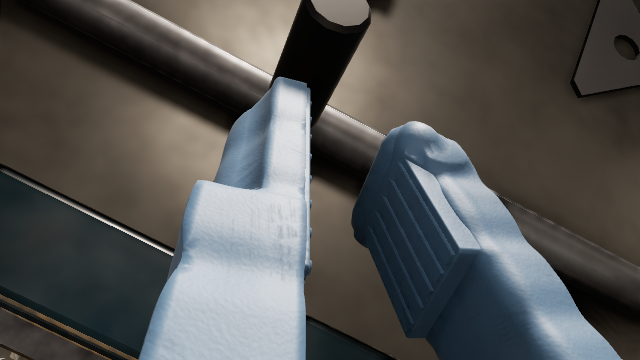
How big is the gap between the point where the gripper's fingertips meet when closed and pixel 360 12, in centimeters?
3.8

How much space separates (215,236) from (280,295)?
1.4 cm

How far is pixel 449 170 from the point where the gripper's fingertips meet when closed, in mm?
44

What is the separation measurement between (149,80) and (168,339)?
24.7cm

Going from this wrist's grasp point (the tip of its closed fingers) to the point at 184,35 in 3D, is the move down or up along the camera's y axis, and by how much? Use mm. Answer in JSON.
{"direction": "up", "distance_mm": 61}

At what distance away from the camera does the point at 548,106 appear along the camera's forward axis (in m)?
0.36

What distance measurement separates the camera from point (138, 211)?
0.26 meters

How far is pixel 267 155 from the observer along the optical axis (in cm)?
10.8

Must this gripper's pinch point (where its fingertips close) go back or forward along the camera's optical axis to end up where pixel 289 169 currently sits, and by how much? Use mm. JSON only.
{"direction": "back", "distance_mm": 45}

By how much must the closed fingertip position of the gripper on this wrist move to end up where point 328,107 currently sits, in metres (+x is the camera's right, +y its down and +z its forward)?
(0.011, -0.026, 0.134)

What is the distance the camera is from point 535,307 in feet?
0.32

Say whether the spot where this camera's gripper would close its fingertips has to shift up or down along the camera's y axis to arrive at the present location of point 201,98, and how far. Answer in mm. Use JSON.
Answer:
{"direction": "up", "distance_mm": 32}

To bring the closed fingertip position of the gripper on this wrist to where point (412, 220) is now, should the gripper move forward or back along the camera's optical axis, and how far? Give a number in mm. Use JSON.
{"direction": "back", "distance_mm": 28}

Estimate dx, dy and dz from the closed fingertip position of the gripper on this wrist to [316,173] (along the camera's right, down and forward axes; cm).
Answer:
(0.4, 0.8, 14.5)

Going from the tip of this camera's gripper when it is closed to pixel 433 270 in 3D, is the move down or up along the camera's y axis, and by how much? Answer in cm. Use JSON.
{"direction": "down", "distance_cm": 3.0}

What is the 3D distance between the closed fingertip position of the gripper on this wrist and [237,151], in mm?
32

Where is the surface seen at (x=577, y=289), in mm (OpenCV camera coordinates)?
(147, 62, 311)

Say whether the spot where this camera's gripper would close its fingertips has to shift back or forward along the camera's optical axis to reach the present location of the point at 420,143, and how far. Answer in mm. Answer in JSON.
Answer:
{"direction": "back", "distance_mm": 21}

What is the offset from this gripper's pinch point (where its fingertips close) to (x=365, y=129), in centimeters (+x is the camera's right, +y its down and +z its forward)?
(3.0, -1.4, 13.5)

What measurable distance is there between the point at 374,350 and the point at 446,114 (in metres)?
0.15
